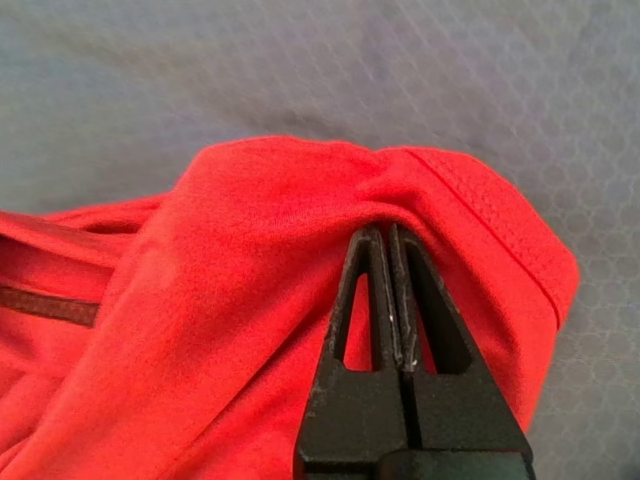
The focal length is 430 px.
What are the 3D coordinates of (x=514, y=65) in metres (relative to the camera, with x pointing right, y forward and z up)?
(0.062, 0.132, 0.056)

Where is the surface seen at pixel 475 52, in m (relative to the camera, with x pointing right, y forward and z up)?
(0.050, 0.136, 0.061)

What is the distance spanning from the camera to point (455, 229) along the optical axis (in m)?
0.114

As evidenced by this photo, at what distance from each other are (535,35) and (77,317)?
176mm

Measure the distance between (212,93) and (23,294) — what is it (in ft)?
0.316

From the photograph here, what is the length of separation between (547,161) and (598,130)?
1.8cm

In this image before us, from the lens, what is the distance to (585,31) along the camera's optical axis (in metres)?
0.128

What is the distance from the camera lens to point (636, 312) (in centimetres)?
11.8

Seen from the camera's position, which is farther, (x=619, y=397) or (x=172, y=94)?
(x=172, y=94)

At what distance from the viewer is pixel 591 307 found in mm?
121

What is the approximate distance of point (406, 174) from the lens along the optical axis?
0.395 feet

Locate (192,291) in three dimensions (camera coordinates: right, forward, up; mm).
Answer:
(-34, 119, -14)

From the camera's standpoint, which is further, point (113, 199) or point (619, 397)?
point (113, 199)

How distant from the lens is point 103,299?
0.140 metres

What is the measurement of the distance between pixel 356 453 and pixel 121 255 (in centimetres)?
10.5

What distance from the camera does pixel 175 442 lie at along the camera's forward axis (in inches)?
5.19

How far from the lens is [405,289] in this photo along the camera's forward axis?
3.92 inches

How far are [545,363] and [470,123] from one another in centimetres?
7.6

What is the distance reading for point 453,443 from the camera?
0.226 feet

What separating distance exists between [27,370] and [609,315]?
18.7 cm
